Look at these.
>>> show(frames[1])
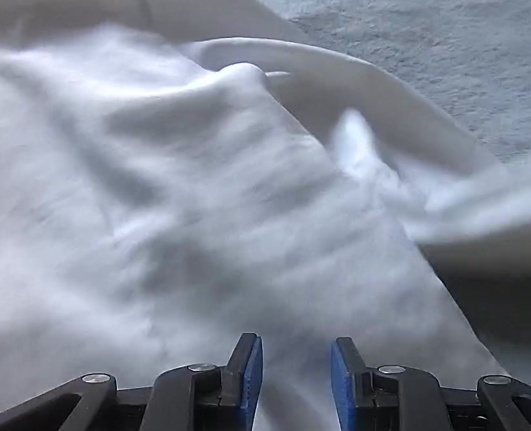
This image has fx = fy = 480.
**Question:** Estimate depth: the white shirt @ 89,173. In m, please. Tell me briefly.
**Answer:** That's 0.197 meters.

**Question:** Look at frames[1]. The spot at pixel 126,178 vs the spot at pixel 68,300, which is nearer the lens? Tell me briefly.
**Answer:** It's the spot at pixel 68,300.

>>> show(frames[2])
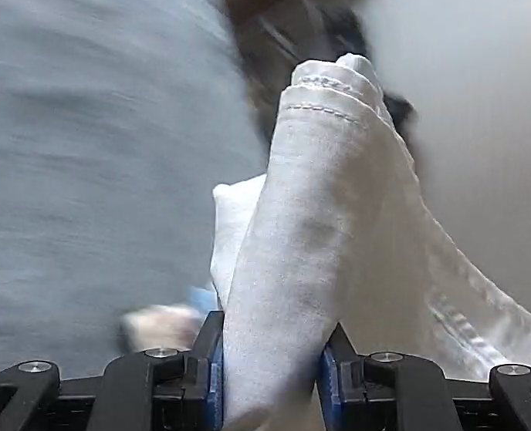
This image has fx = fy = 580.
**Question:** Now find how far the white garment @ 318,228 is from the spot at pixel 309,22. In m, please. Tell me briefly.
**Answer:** 1.819 meters or so.

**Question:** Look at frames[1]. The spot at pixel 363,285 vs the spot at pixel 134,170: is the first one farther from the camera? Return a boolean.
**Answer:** false

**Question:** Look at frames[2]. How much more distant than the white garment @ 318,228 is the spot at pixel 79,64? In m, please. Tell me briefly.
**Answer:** It's 0.477 meters farther away.

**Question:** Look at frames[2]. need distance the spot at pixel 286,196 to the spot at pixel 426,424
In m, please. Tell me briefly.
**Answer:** I'd say 0.075 meters.

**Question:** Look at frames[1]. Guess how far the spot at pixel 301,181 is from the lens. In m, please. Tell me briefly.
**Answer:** That's 0.191 meters.

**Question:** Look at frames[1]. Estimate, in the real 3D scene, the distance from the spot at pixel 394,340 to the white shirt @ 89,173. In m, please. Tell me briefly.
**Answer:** I'd say 0.140 meters.

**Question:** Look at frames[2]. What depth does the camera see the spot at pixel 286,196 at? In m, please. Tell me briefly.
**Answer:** The depth is 0.143 meters.

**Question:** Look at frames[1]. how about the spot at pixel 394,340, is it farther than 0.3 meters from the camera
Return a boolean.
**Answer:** false

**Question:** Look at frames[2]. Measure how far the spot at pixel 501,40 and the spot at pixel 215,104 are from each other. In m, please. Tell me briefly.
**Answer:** approx 1.160 meters

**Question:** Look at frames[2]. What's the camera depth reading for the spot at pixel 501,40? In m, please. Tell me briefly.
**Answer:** It's about 1.631 meters away.

